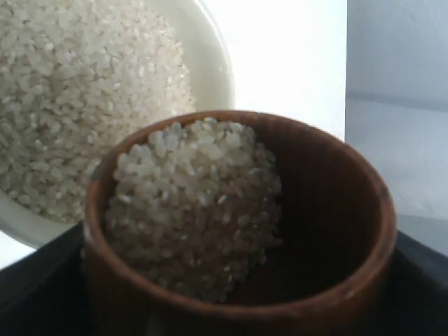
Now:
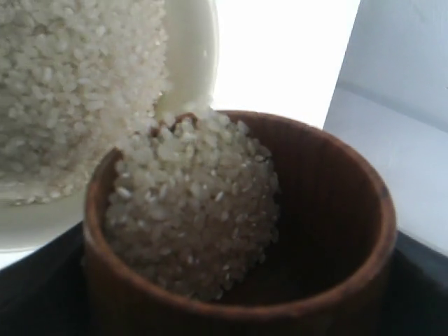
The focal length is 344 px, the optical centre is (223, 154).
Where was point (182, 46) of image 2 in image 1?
[201, 74]
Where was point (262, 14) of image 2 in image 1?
[262, 42]
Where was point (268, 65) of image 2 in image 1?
[277, 84]
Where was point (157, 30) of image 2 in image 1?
[180, 66]
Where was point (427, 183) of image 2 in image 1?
out of view
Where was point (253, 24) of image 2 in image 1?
[256, 51]
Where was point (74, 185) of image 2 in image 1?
hidden
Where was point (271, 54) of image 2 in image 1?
[278, 74]
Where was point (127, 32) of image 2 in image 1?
[158, 70]
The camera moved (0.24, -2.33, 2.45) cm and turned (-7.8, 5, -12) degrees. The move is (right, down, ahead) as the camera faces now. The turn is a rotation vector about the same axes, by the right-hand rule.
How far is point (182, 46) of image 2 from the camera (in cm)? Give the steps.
In image 1: (201, 74)
Lens distortion: small
With the camera's turn undone = (201, 74) rotated by (7.8, -5, 12) degrees = (192, 16)
Parallax in y = 16 − 46 = -30 px
Pixels from centre = 16 − 154 = -138 px
Depth = (focal length × move down − pixels from centre × move ahead) ÷ parallax = (344 × (-2.33) − (-138) × 2.45) ÷ (-30) = (-801.52 − (-338.1)) ÷ (-30) = -463.42 ÷ (-30) = 15.4 cm
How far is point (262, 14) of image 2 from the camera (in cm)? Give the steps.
In image 1: (262, 42)
Lens distortion: small
With the camera's turn undone = (262, 42) rotated by (7.8, -5, 12) degrees = (262, -3)
Parallax in y = -3 − 14 = -17 px
Pixels from centre = -3 − 154 = -157 px
Depth = (focal length × move down − pixels from centre × move ahead) ÷ parallax = (344 × (-2.33) − (-157) × 2.45) ÷ (-17) = (-801.52 − (-384.65)) ÷ (-17) = -416.87 ÷ (-17) = 24.5 cm
